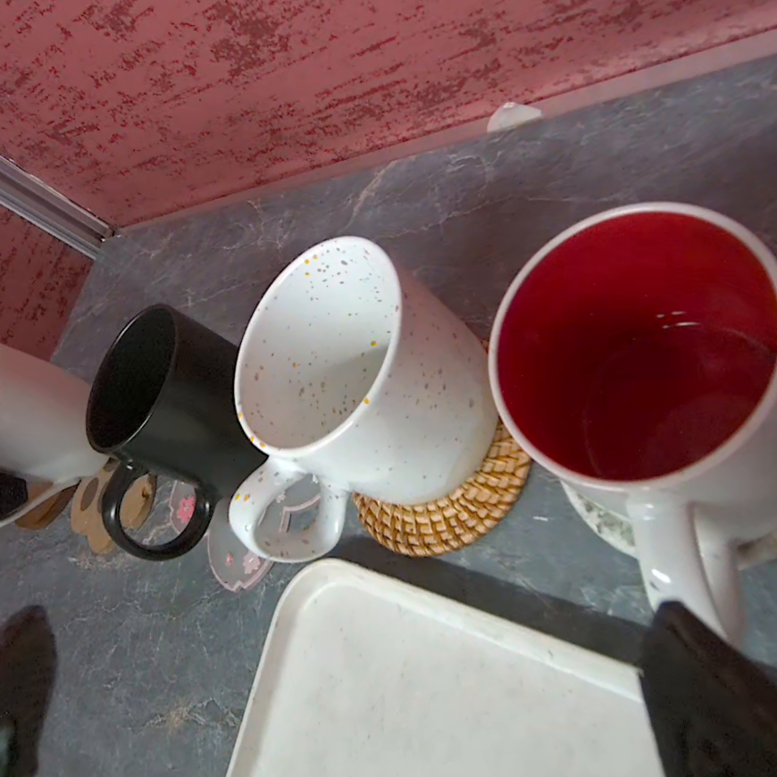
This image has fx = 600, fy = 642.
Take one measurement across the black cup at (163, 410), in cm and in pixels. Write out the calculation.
Real size ~ 13.1 cm
Edge pixels: (138, 314), (198, 541)
Size in pixels = sqrt((198 - 138)**2 + (541 - 314)**2) = 235 px
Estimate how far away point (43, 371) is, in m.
0.424
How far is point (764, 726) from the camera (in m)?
0.068
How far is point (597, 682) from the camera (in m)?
0.214
